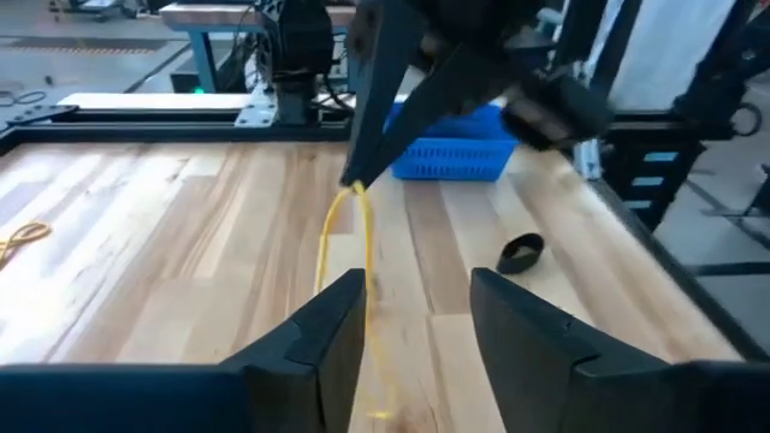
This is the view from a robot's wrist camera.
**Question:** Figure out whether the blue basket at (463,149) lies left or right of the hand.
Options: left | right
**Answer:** right

